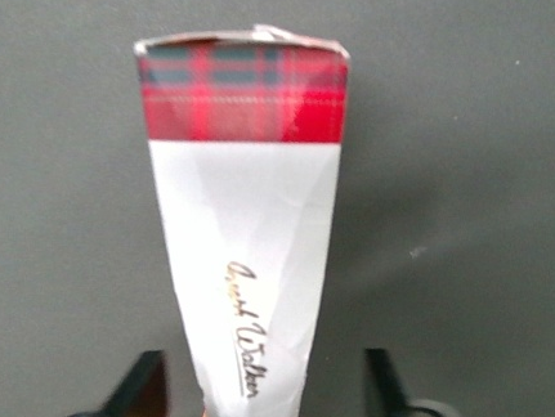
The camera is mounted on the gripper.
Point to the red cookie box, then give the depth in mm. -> (249, 278), 96 mm
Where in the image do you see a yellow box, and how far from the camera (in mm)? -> This image doesn't seem to have a yellow box in it.
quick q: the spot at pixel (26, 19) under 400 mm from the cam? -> yes
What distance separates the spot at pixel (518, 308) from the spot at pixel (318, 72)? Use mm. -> 178 mm
